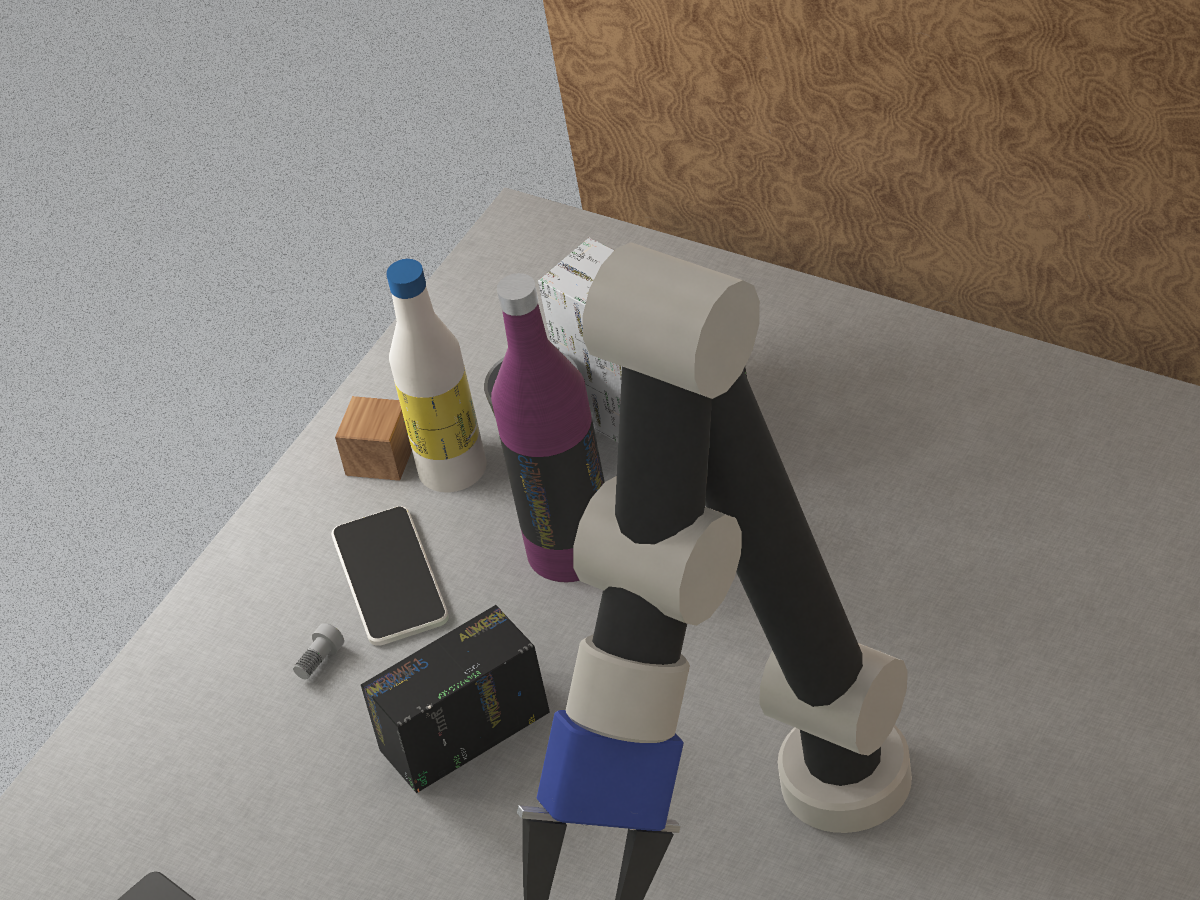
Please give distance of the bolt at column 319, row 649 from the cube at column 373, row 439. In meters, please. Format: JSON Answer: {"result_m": 0.21}
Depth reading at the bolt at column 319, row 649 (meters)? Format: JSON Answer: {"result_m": 2.74}
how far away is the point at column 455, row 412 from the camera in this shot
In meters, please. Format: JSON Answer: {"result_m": 2.81}
